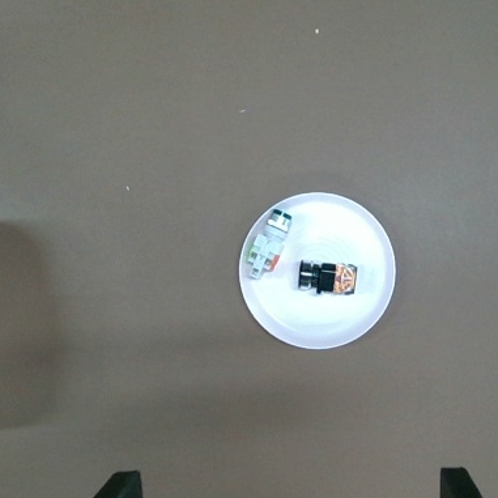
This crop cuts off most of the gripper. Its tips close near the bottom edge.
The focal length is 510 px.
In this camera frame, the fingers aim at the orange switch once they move up.
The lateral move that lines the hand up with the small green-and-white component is 2 inches left.
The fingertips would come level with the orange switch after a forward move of 17 inches.
